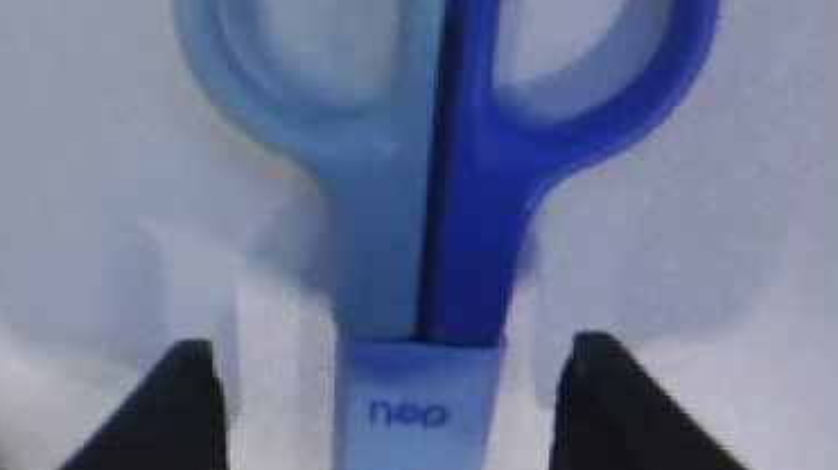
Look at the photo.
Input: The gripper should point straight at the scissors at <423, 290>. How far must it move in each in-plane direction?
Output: 0.2 in right, 0.4 in up
